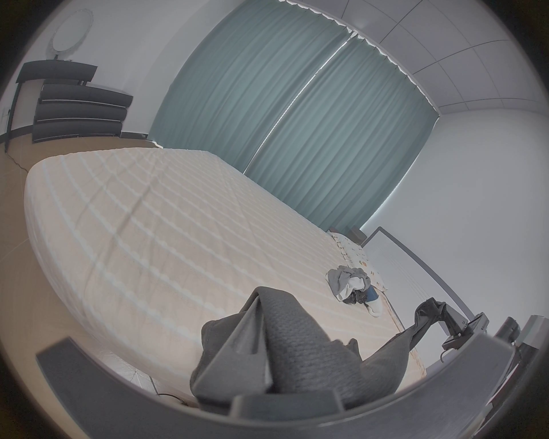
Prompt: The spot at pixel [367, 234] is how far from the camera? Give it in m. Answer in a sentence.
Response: The spot at pixel [367, 234] is at a depth of 1.694 meters.

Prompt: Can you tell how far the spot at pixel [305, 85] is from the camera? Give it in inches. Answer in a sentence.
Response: The spot at pixel [305, 85] is at a depth of 52.4 inches.

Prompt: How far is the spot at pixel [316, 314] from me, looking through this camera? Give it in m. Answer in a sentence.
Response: The spot at pixel [316, 314] has a depth from the camera of 0.451 meters.

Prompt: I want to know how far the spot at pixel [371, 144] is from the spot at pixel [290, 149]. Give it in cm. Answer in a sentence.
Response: Measured point to point, the spot at pixel [371, 144] and the spot at pixel [290, 149] are 102.4 centimeters apart.

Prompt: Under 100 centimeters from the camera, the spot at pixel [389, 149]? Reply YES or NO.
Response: NO.

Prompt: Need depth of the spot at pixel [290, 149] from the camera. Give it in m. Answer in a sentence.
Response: Seen from the camera, the spot at pixel [290, 149] lies at a depth of 1.634 meters.

